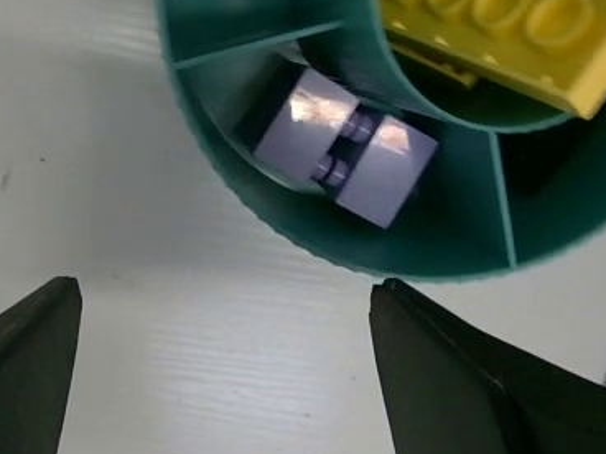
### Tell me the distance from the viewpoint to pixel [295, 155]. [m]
0.180

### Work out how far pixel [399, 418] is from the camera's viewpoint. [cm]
12.9

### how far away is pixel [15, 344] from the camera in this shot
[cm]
10.0

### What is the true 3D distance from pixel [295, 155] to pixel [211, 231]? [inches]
3.4

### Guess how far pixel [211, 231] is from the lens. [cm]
25.7

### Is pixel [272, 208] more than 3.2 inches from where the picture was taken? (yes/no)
Yes.

